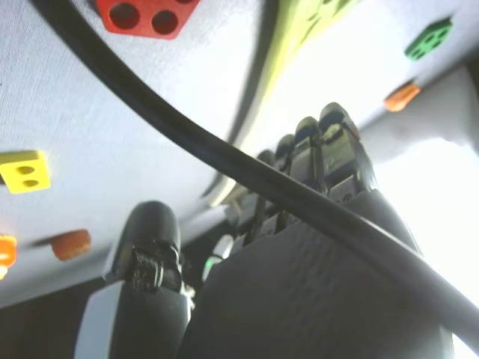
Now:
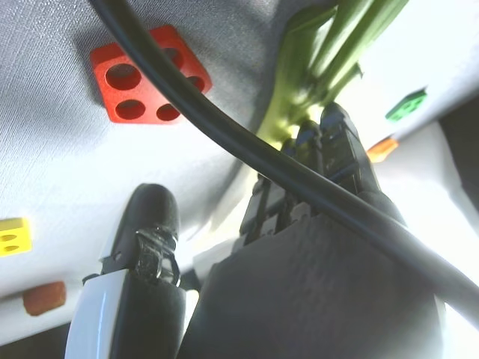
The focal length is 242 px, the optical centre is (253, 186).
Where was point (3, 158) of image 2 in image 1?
[9, 75]
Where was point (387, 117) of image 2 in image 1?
[406, 52]
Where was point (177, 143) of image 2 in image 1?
[178, 69]
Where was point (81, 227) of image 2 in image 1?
[95, 168]
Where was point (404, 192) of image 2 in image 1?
[424, 144]
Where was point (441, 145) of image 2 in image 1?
[468, 92]
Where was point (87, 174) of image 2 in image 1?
[93, 103]
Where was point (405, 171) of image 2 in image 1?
[426, 122]
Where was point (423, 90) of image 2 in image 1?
[448, 18]
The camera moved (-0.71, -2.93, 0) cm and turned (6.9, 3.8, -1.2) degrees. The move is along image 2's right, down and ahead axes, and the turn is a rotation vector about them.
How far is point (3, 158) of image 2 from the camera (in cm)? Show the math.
Same point in image 1: (9, 75)
Lens distortion: too large to triangulate
Depth by eye ≈ 11.1 cm
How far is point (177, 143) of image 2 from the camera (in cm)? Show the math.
Same point in image 1: (178, 69)
Lens distortion: small
With the camera's turn undone = (178, 69) rotated by (-6.9, -3.8, 1.2) degrees = (166, 99)
Disparity in y = 99 - 143 = -44 px
Pixels from centre = 99 - 186 = -87 px
Depth = (focal length · move down - pixels from centre · move ahead) / disparity = (242 · (-2.93) - (-87) · 0) / (-44) = (-709.06 - 0) / (-44) = -709.06 / (-44) = 16.1 cm
